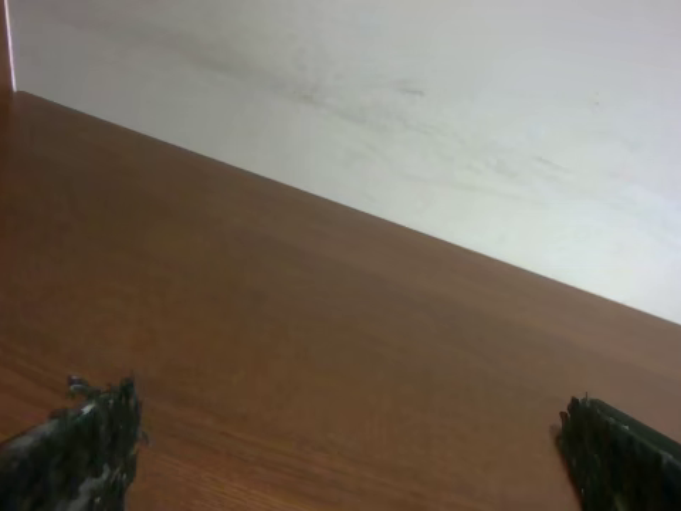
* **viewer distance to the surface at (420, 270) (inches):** 21.1
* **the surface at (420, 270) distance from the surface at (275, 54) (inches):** 12.5
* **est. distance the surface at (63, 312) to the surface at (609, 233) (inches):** 23.6
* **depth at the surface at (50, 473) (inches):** 2.6
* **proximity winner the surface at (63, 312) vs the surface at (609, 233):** surface at (63, 312)
